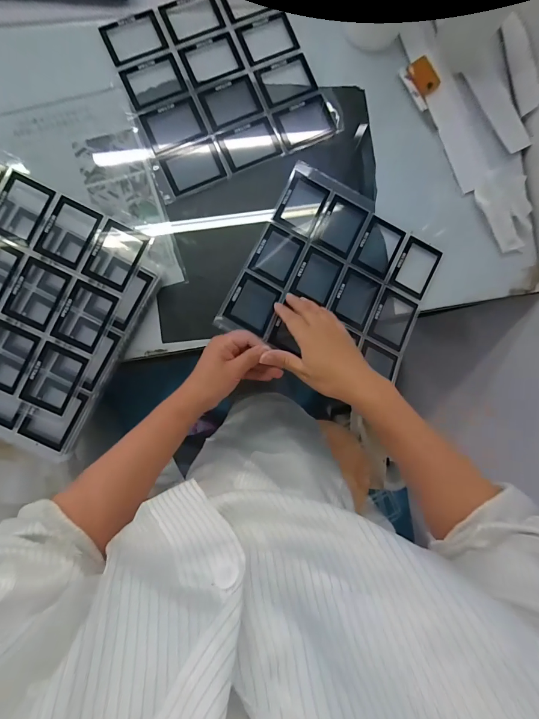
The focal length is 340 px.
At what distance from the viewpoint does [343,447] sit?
0.840 metres

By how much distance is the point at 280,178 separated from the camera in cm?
52.8

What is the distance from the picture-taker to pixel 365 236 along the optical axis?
530 millimetres

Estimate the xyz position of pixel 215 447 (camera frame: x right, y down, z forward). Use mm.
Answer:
(-82, 133, 506)

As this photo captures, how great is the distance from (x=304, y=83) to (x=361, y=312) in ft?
1.202

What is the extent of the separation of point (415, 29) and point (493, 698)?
2.592 feet

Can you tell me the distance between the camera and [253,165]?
518mm

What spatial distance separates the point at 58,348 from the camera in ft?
1.496

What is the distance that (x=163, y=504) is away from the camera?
0.973ft

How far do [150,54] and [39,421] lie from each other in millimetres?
556

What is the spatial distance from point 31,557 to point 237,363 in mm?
266

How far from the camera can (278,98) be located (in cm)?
51.8

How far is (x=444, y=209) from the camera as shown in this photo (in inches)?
22.77

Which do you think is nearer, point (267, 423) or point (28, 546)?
point (28, 546)

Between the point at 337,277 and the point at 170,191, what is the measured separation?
0.928 feet

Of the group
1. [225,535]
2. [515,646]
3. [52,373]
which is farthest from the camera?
[52,373]

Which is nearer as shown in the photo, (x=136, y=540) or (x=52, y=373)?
(x=136, y=540)

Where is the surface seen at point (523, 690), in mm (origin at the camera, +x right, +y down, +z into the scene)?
(109, 141, 144)

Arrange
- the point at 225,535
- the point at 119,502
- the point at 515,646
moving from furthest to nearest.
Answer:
the point at 119,502 → the point at 225,535 → the point at 515,646

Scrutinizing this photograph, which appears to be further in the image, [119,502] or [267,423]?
[267,423]

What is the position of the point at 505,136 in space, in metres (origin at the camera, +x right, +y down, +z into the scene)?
(0.395, -0.372, 0.563)

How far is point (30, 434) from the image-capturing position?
455 mm

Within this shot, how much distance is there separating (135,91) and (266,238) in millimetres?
288
